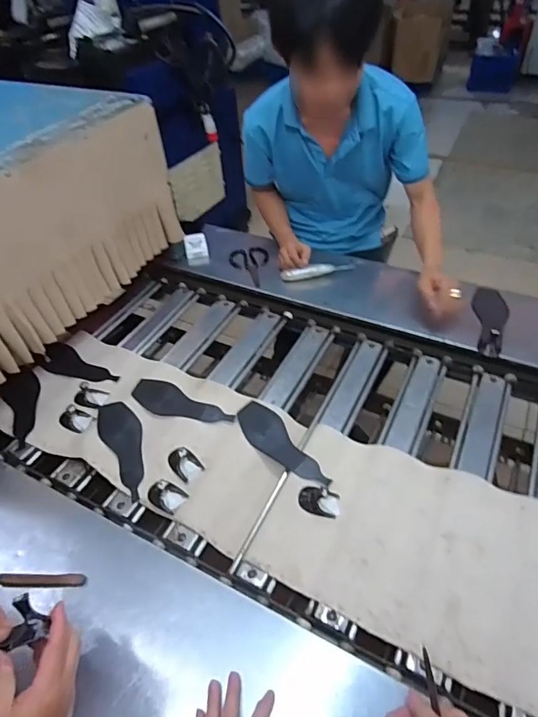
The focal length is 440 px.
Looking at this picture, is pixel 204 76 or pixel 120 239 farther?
pixel 204 76

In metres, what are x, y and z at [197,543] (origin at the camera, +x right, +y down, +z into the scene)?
(-0.118, 0.306, 0.735)

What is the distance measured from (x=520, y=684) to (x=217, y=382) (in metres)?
0.708

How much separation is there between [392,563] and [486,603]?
136 mm

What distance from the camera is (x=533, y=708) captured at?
1.850 ft

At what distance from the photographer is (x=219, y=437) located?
0.877 metres

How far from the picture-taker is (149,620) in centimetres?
63.5

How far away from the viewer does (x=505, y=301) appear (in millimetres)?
1082

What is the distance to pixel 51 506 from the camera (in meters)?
0.782

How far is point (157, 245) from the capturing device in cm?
117.6

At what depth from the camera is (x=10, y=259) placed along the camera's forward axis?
32.85 inches

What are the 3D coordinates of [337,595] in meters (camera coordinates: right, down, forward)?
(0.101, 0.352, 0.660)

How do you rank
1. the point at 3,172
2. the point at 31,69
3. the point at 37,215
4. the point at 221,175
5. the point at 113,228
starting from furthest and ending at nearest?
the point at 221,175, the point at 31,69, the point at 113,228, the point at 37,215, the point at 3,172

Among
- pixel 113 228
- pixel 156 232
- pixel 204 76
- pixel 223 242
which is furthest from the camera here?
pixel 204 76

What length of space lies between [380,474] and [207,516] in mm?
316

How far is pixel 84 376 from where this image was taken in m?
1.011

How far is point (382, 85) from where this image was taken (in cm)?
100.7

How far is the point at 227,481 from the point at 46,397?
0.468 m

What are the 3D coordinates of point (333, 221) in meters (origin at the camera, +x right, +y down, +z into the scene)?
(0.188, -0.398, 1.287)

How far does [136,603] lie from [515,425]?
1.217m

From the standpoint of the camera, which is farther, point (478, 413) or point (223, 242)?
point (223, 242)

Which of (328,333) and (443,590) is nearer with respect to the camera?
(443,590)

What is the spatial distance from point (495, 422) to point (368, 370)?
267 millimetres
